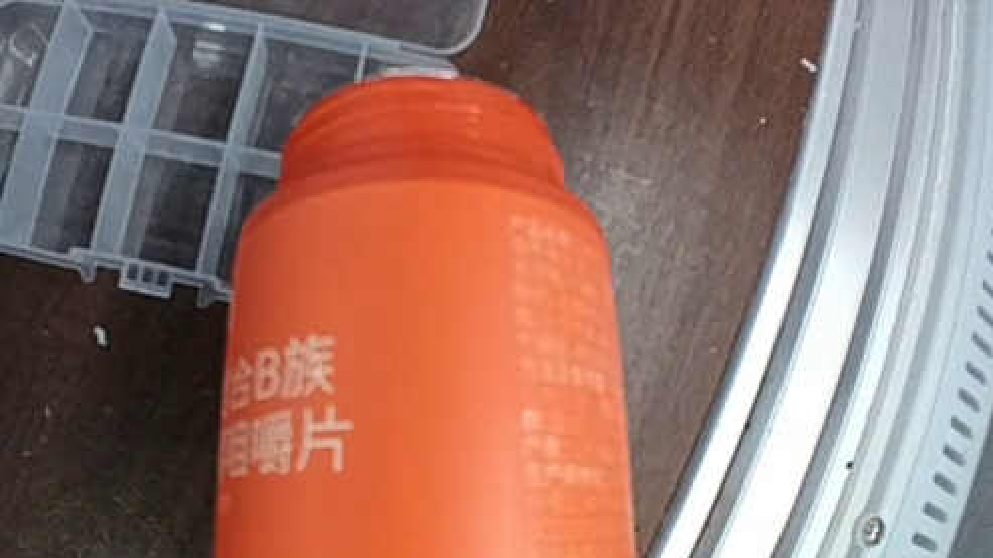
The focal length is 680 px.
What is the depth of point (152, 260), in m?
0.151
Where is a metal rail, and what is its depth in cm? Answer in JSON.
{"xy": [887, 379], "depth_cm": 18.6}
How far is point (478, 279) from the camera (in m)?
0.067
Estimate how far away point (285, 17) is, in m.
0.156
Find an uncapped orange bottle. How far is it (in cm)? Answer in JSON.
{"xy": [421, 438], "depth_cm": 6.1}
